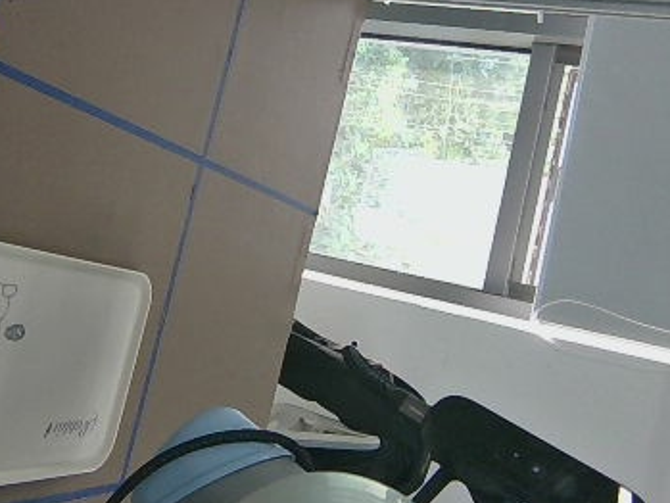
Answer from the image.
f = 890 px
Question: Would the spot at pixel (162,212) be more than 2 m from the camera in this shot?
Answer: No

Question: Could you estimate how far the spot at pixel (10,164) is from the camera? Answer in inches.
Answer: About 30.2 in

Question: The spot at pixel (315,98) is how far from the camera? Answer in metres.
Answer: About 1.351 m

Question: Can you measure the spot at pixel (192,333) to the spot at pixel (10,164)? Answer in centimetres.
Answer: About 43.1 cm

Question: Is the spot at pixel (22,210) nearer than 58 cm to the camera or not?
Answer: No

